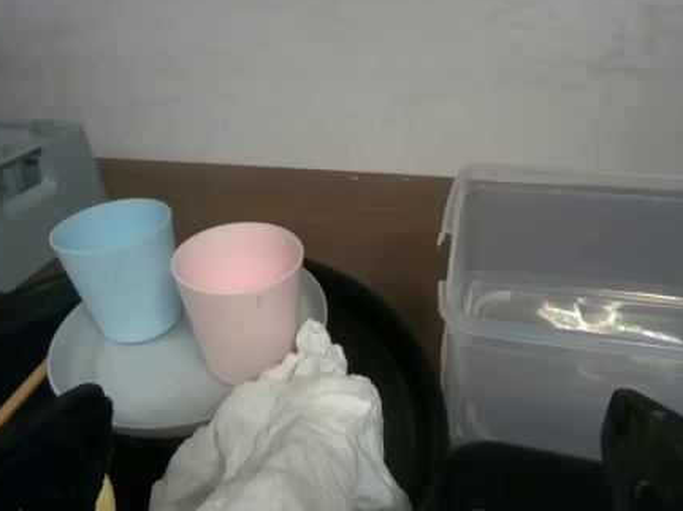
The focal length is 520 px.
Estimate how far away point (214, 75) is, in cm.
62.6
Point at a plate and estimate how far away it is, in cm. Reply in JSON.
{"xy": [156, 378], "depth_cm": 33.6}
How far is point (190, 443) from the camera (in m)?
0.269
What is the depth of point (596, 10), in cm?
50.5
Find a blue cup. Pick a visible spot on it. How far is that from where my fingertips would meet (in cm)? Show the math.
Where the fingertips would meet: at (352, 413), depth ≈ 9.5 cm
Blue cup: at (110, 272), depth ≈ 32.3 cm
Forward = object depth − fingertip depth = 32.3 − 9.5 = 22.8 cm
Right of the fingertips ≈ -15.3 cm
Down from the fingertips ≈ -0.5 cm
Total distance = √(forward² + right² + down²) = √(22.8² + (-15.3)² + (-0.5)²) = 27.5 cm
